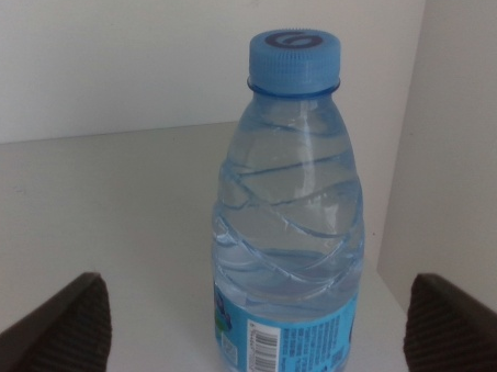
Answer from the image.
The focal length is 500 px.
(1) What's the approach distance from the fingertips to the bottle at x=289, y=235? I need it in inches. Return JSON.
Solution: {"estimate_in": 2.6}
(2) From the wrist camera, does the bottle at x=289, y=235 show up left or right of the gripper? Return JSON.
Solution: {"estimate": "right"}
